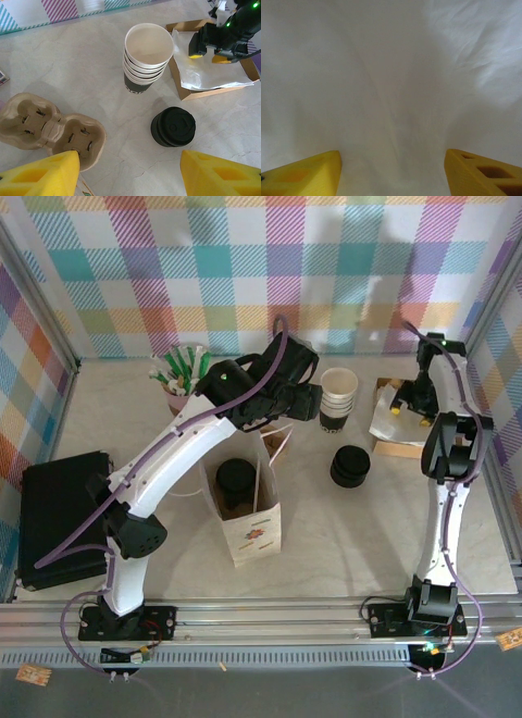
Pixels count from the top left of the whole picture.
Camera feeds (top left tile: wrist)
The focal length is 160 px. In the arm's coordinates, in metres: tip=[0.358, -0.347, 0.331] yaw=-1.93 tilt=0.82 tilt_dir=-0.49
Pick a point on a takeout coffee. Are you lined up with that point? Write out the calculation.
Takeout coffee: pixel (173, 126)
Where the gripper would land if lowered straight down: (111, 159)
Error right in the image ≈ 0.129 m
Error up in the image ≈ 0.064 m
Image right, in the arm's axes = (cos(yaw), sin(yaw)) = (cos(-1.93), sin(-1.93)) = (-0.352, -0.936)
Image up, in the arm's axes = (-sin(yaw), cos(yaw)) = (0.936, -0.352)
Move = error right × image right + error up × image up = 0.129 × (-0.352, -0.936) + 0.064 × (0.936, -0.352) = (0.014, -0.143) m
Target = tip + move = (0.358, -0.347) + (0.014, -0.143) = (0.372, -0.490) m
Length of the move = √(0.014² + (-0.143)²) = 0.144 m
Lined up (within 0.02 m)? 0.144 ≥ 0.02, so no
